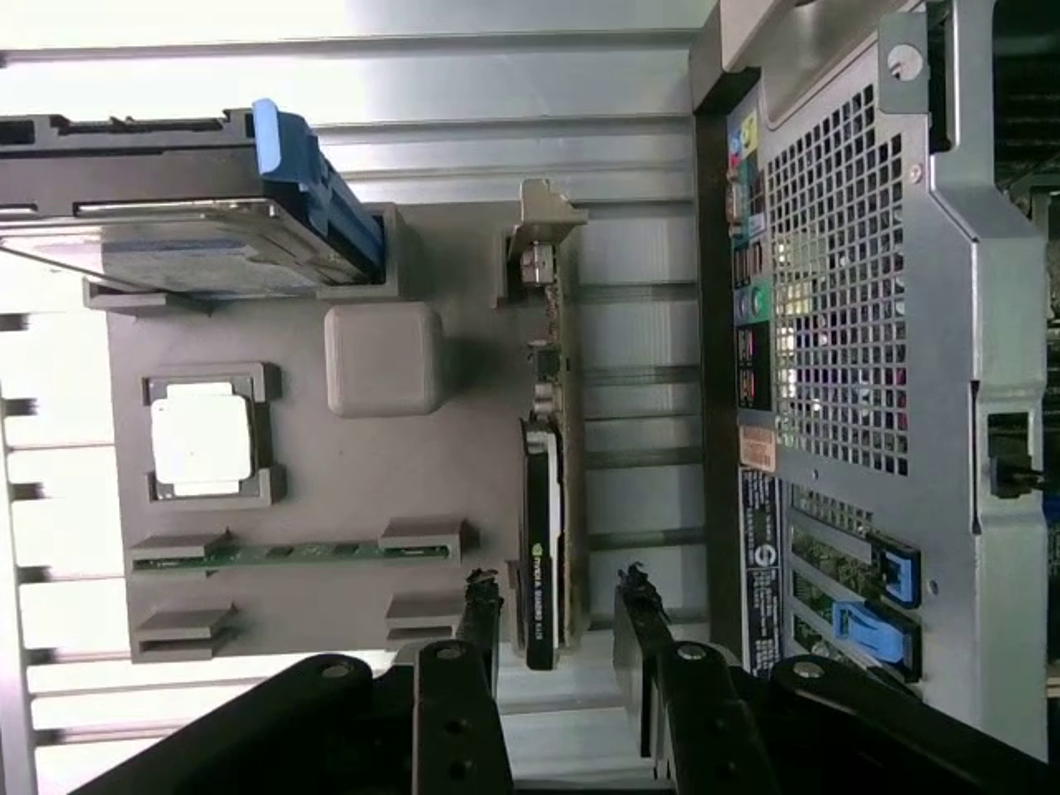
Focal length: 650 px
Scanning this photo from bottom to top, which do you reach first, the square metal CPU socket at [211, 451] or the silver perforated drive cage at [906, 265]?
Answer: the square metal CPU socket
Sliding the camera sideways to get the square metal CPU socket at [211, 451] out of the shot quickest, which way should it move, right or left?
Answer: right
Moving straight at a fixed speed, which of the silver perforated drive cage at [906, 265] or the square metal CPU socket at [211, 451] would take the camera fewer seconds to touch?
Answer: the silver perforated drive cage
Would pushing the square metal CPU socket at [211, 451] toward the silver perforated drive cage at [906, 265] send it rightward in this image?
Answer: yes
